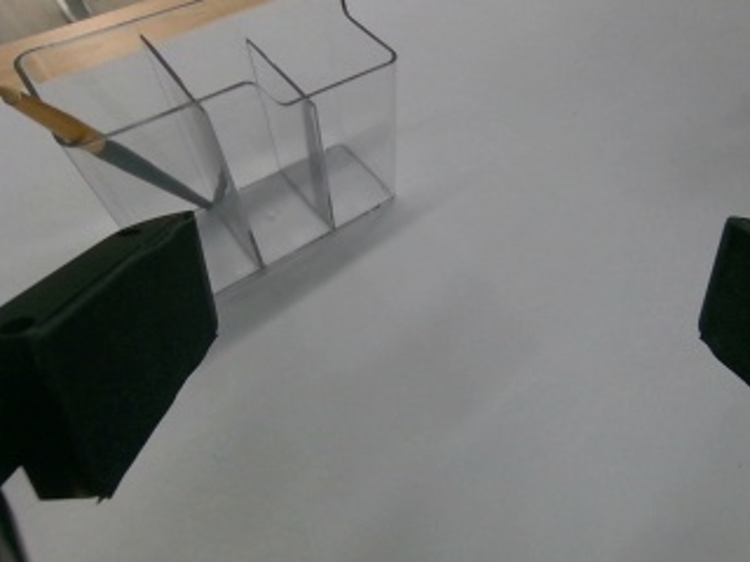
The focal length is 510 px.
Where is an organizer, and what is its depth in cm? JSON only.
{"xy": [244, 101], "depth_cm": 17.8}
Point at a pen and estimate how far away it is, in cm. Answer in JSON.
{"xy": [64, 125], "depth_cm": 14.7}
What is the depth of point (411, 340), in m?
0.234
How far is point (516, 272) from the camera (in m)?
0.258
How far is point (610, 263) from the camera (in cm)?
26.4
